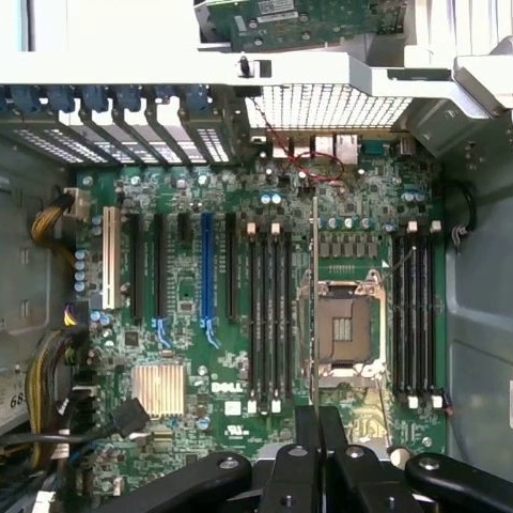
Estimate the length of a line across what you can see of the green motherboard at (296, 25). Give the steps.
Real size ≈ 16.4 cm
Endpoints: (201, 25), (402, 25)
Size in pixels = 402 - 201 = 201 px
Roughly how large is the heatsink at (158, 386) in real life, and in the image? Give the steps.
Real size ≈ 4.4 cm
Endpoints: (158, 364), (158, 417)
Size in pixels = 417 - 364 = 53 px
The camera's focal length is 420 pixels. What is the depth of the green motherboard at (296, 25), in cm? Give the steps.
Distance from the camera = focal length × real size / size in pixels = 420 × 16.4 / 201 = 34.3 cm
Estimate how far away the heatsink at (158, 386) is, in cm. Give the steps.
Distance from the camera = focal length × real size / size in pixels = 420 × 4.4 / 53 = 34.9 cm
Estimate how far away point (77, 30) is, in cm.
38.6
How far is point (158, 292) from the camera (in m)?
0.360
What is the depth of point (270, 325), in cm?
36.5
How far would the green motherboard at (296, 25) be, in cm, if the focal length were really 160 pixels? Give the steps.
Distance from the camera = focal length × real size / size in pixels = 160 × 16.4 / 201 = 13.1 cm
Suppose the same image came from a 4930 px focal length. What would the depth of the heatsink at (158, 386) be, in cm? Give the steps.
Distance from the camera = focal length × real size / size in pixels = 4930 × 4.4 / 53 = 409.3 cm
